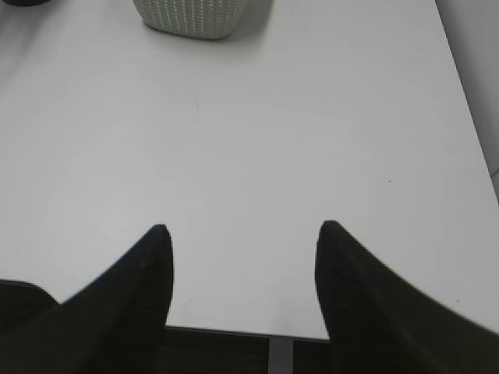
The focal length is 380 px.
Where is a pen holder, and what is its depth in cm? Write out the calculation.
Location: (196, 19)
Edges: (143, 19), (238, 19)
Apparent size = 238 − 143 = 95 px
Real size ≈ 11.4 cm
Distance = focal length × real size ÷ apparent size = 380 × 11.4 ÷ 95 = 45.6 cm
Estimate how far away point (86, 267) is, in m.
0.321
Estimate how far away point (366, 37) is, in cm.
50.6
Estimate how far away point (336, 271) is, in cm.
10.0
